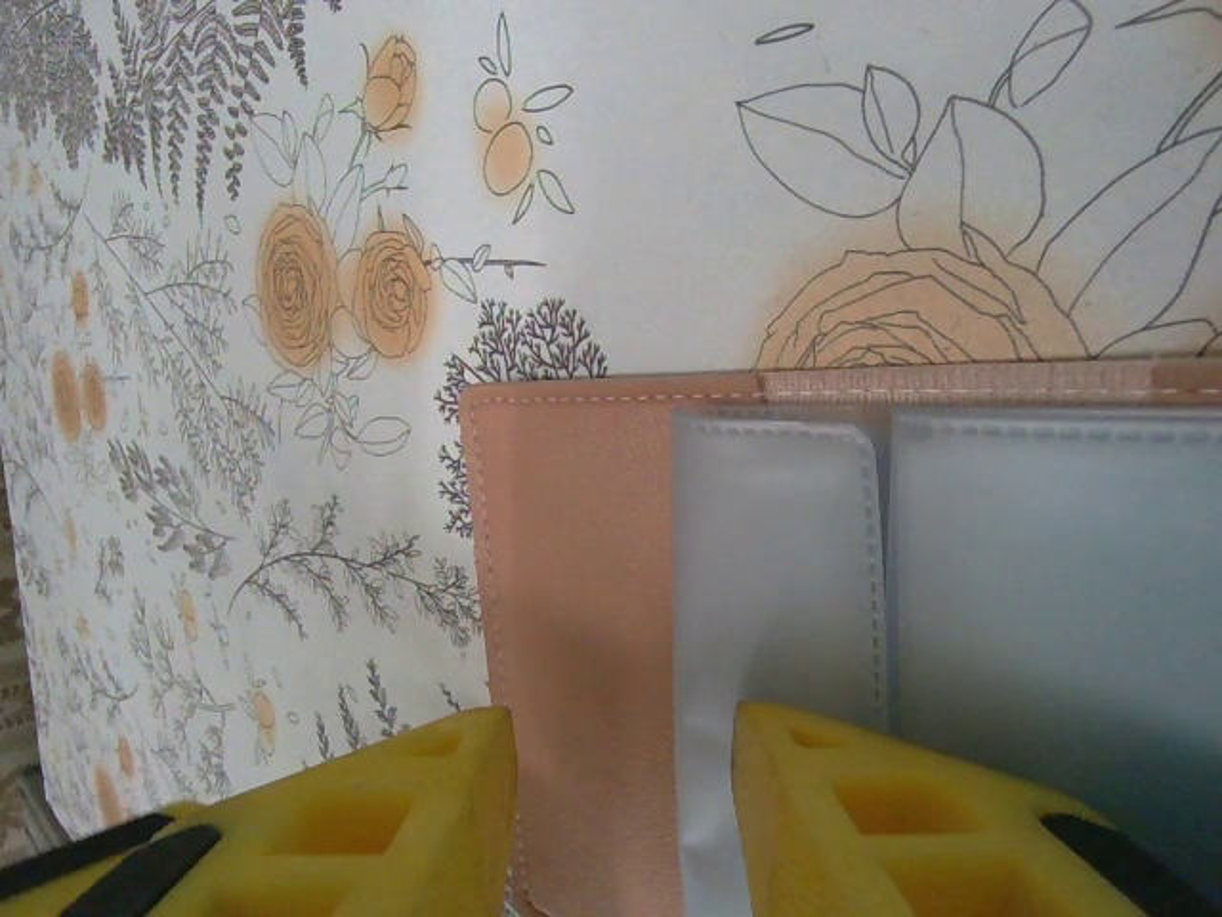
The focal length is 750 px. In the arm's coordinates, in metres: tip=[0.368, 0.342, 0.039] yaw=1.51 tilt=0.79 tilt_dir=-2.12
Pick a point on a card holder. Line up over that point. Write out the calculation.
Card holder: at (778, 520)
Going straight down, the gripper lands at: (699, 700)
Gap right in the image ≈ 0.013 m
Gap up in the image ≈ 0.027 m
Image right, in the arm's axes = (cos(yaw), sin(yaw)) = (cos(1.51), sin(1.51)) = (0.061, 0.998)
Image up, in the arm's axes = (-sin(yaw), cos(yaw)) = (-0.998, 0.061)
Move = gap right × image right + gap up × image up = 0.013 × (0.061, 0.998) + 0.027 × (-0.998, 0.061) = (-0.026, 0.015) m
Goal = tip + move = (0.368, 0.342) + (-0.026, 0.015) = (0.342, 0.357) m
Distance to move = √((-0.026)² + 0.015²) = 0.030 m
Lined up already (within 0.02 m)? 0.030 ≥ 0.02, so no
